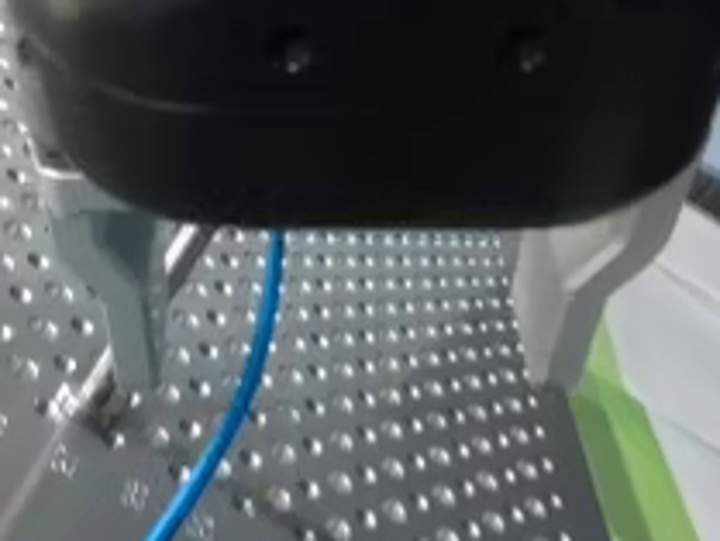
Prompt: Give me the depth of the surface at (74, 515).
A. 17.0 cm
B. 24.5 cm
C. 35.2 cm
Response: B. 24.5 cm

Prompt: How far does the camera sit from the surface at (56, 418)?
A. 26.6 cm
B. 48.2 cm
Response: A. 26.6 cm

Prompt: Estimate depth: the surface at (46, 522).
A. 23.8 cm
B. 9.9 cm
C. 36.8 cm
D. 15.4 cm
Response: A. 23.8 cm

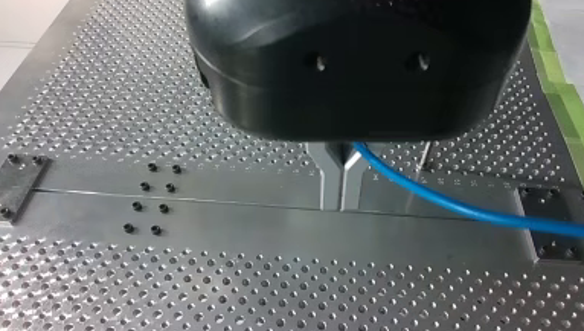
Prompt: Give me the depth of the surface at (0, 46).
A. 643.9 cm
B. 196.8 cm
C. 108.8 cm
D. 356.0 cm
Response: B. 196.8 cm

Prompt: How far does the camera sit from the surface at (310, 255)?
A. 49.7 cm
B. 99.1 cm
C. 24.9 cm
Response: A. 49.7 cm

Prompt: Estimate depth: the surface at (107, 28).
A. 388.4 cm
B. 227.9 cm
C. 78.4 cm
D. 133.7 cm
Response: C. 78.4 cm

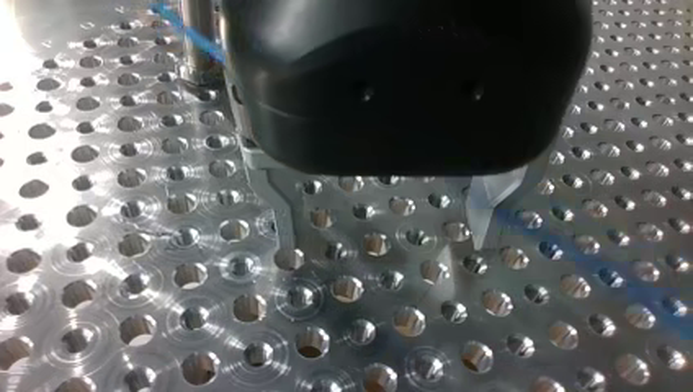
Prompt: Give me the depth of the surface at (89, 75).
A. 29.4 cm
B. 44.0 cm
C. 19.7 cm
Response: C. 19.7 cm

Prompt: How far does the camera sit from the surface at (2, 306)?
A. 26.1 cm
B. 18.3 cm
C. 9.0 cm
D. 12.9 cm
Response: D. 12.9 cm

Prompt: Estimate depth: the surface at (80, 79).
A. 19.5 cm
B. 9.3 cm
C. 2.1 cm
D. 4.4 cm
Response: A. 19.5 cm

